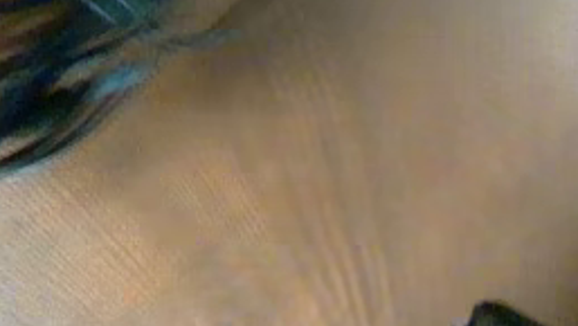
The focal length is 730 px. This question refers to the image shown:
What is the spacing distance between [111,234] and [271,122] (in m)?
0.07

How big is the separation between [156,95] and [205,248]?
94mm

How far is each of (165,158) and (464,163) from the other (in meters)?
0.23

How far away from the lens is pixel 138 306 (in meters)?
0.30

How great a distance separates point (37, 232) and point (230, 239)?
0.10 metres

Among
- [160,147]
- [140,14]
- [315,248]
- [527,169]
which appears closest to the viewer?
[140,14]

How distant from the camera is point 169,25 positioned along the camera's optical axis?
216mm

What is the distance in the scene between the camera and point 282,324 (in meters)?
0.40

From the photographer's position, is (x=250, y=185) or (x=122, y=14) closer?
(x=122, y=14)

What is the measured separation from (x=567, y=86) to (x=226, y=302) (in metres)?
0.25

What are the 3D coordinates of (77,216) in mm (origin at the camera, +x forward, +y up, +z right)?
(239, -19, -70)

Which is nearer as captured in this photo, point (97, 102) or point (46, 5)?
point (46, 5)

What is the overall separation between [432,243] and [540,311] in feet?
1.15

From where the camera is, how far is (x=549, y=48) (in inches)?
16.40

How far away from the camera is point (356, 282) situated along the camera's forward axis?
1.413 ft

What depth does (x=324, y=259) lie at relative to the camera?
386 mm

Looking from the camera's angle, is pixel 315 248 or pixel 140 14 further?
pixel 315 248

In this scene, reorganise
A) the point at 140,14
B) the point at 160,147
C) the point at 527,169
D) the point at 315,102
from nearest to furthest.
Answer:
the point at 140,14, the point at 160,147, the point at 315,102, the point at 527,169

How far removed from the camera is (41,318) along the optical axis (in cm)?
25.9

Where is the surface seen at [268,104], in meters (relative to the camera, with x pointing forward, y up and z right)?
(0.274, 0.022, -0.008)

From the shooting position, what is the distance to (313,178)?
1.084 feet

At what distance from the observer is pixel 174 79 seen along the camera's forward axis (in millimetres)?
231

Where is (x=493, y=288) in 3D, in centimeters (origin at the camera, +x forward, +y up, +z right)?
(62.4, -9.4, 15.2)
